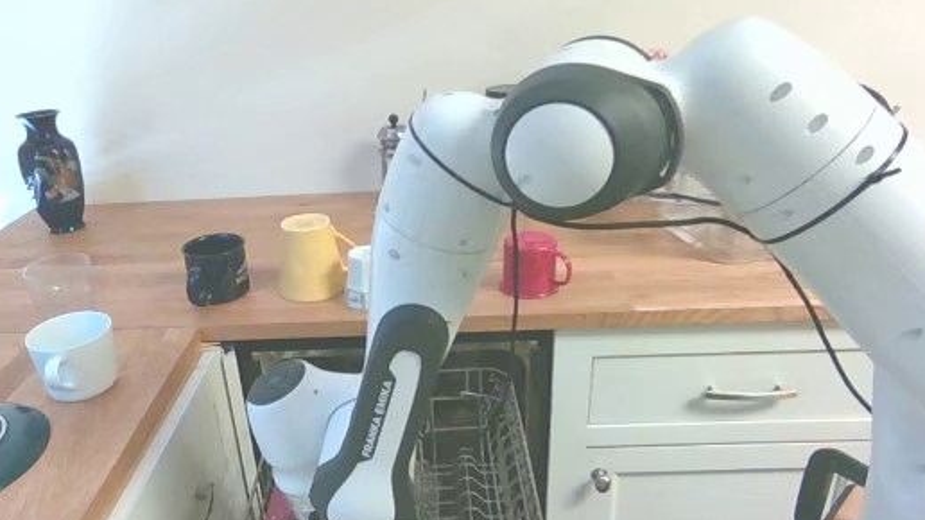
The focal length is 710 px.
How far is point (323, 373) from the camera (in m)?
0.753
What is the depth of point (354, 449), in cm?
64.7
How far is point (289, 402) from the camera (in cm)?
72.1
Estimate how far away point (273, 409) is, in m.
0.724
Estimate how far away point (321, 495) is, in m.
0.677
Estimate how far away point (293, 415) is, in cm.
72.6
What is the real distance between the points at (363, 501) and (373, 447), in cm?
5.6
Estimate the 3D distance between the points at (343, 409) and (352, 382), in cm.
3.1
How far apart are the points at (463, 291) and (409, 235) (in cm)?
6.8
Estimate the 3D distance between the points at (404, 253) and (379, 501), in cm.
23.2
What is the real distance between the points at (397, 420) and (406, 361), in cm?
5.9
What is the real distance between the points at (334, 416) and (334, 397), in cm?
2.0
